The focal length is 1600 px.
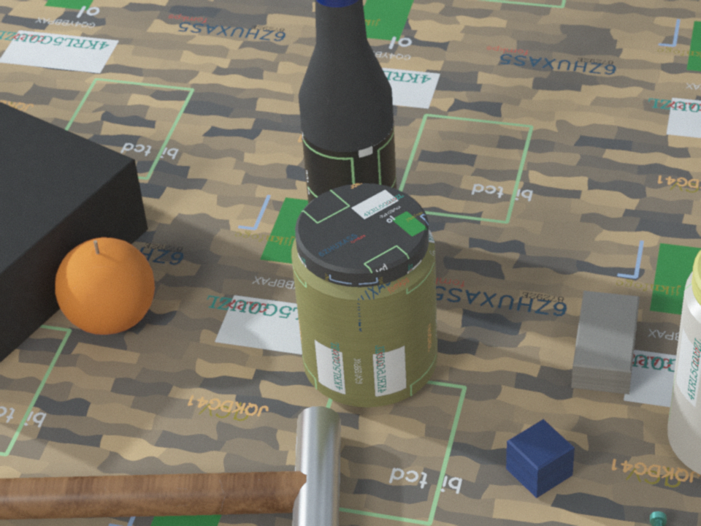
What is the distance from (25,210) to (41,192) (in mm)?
20

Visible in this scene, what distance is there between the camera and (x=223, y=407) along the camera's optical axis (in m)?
1.012

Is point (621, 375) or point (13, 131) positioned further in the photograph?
point (13, 131)

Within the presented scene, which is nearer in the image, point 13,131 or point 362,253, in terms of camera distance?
point 362,253

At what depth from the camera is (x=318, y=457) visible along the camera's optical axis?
37.14 inches

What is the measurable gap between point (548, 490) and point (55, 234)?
1.187 ft

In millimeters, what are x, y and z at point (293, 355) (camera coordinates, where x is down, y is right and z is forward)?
(60, -37, 1041)

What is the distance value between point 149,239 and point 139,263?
92mm

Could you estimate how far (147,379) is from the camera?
1.033 m

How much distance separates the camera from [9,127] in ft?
3.692

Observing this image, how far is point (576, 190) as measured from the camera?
1.145 meters

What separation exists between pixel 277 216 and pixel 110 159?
0.127m

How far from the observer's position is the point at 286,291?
42.73 inches

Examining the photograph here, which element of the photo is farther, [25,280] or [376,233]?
[25,280]

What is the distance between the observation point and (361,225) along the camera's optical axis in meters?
0.950

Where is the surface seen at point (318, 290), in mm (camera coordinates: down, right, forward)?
(16, -19, 940)

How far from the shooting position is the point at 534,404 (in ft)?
3.280

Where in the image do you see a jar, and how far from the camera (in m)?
(366, 294), 0.933 m
